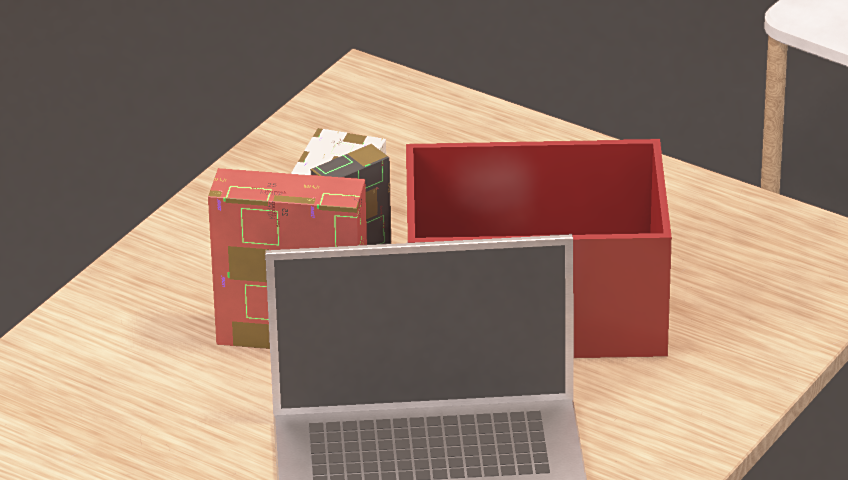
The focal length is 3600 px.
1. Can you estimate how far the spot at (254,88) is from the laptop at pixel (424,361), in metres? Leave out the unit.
1.87
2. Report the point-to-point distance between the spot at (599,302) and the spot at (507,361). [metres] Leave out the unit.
0.14
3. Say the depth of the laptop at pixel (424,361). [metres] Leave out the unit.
4.07
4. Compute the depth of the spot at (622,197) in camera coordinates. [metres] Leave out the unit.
4.29
